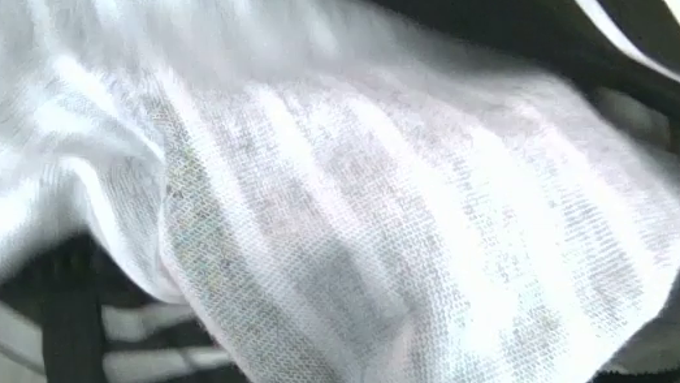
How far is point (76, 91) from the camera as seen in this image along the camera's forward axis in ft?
0.410

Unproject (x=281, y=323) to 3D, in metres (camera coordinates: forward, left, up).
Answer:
(0.099, 0.007, -0.016)

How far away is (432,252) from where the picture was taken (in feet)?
0.304

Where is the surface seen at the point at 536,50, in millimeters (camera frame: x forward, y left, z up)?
(123, -28, 20)

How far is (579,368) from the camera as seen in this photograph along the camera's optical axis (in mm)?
91

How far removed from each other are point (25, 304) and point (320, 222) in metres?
0.077

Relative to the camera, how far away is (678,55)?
11.9 cm

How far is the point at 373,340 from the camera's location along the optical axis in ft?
0.307

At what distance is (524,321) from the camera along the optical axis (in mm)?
90

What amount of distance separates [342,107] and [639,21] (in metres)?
0.047

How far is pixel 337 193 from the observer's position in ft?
0.323

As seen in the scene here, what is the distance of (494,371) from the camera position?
0.289ft

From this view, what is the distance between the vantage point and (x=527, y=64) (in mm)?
125

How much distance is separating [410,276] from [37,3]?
0.071 metres

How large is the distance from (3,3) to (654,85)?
0.094 meters

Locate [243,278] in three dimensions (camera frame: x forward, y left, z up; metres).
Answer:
(0.100, 0.011, -0.010)

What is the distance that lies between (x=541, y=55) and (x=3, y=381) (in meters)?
0.111
